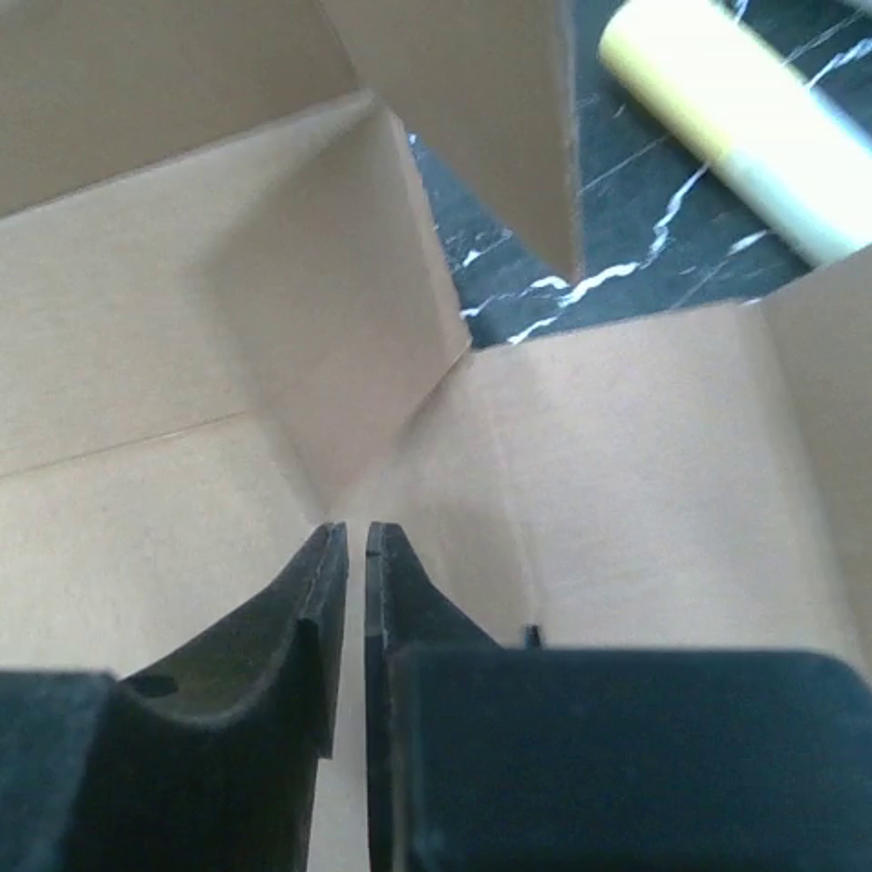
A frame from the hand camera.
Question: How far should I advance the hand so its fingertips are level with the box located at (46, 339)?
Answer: approximately 6.3 centimetres

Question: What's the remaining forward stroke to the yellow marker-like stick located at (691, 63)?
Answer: approximately 9.1 centimetres

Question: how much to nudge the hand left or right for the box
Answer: left by 7.6 centimetres

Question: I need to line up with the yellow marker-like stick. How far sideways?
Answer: right by 7.4 centimetres

